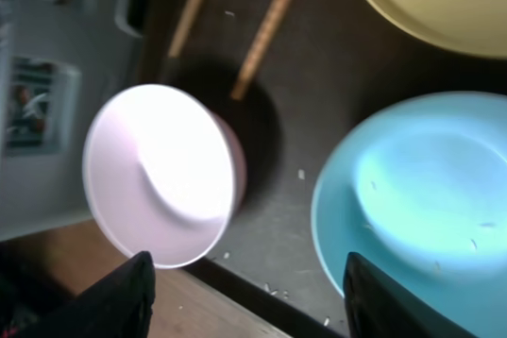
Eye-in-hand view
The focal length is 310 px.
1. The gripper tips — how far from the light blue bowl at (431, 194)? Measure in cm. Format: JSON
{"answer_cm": 13.7}
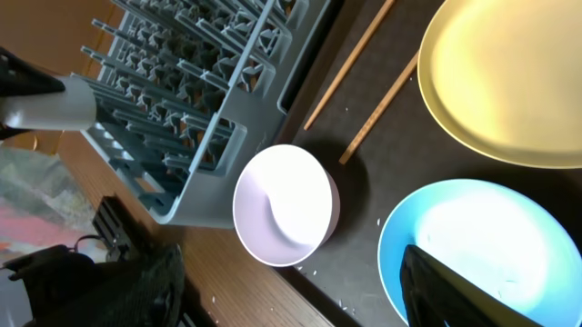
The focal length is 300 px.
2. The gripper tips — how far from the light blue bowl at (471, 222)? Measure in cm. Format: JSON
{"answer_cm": 20.8}
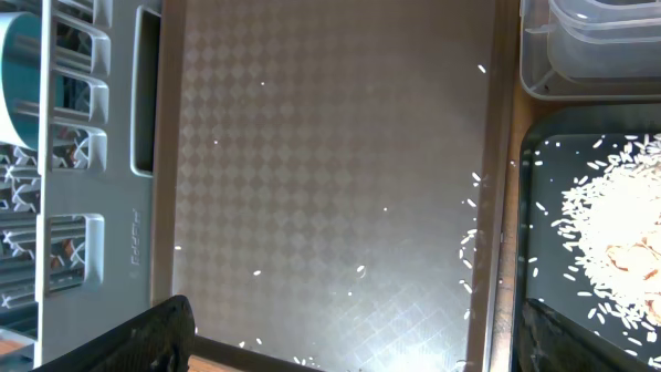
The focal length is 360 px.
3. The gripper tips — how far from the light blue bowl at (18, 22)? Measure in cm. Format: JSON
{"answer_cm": 36.0}
